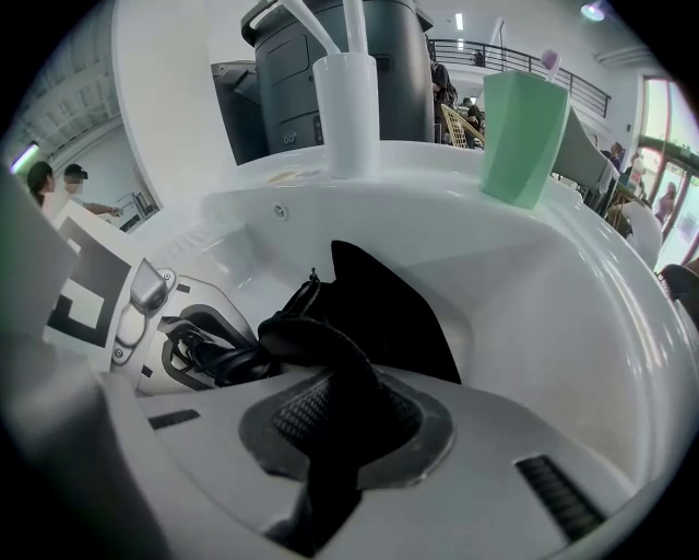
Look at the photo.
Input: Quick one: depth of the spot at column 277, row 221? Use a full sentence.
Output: The estimated depth of the spot at column 277, row 221 from the camera is 208mm.
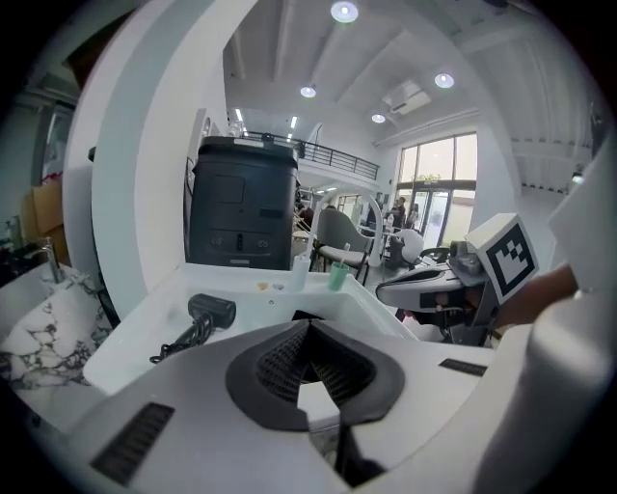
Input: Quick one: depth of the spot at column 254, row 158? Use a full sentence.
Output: The estimated depth of the spot at column 254, row 158 from the camera is 604mm.
